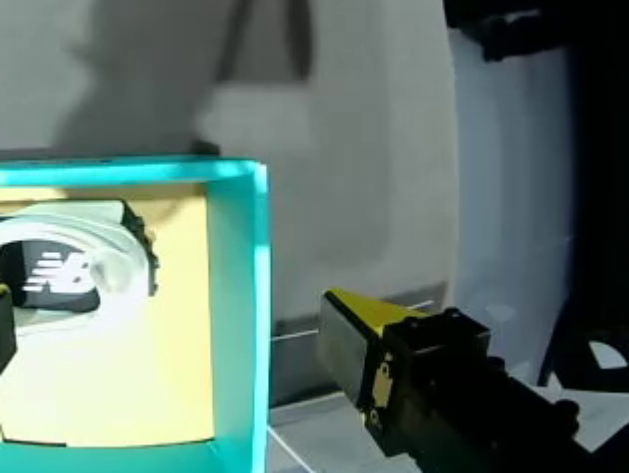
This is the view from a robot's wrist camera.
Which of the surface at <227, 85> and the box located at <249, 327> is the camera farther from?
the surface at <227, 85>

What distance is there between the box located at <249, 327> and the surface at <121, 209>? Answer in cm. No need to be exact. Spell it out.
thirteen centimetres

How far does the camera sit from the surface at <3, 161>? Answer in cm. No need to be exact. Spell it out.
twenty-seven centimetres

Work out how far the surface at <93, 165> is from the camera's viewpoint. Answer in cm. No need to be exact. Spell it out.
nineteen centimetres

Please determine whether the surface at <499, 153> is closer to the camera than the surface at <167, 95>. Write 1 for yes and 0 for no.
0

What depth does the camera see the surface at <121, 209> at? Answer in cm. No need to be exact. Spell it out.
twenty-nine centimetres

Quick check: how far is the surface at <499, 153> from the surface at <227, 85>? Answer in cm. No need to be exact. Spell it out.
one hundred fifty-two centimetres

